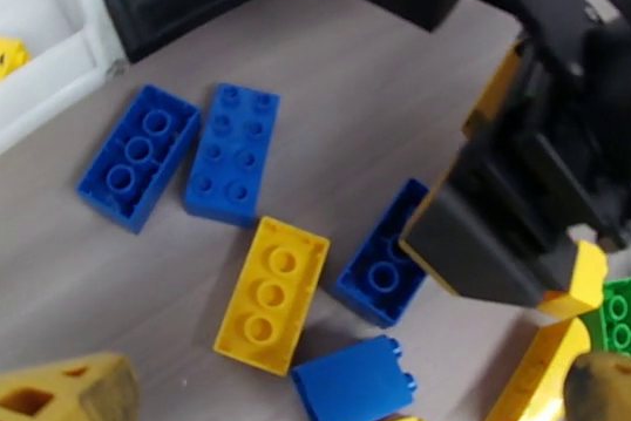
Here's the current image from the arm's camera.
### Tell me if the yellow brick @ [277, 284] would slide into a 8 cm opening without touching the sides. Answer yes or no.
yes

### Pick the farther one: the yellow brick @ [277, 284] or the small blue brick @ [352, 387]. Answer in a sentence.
The yellow brick is farther.

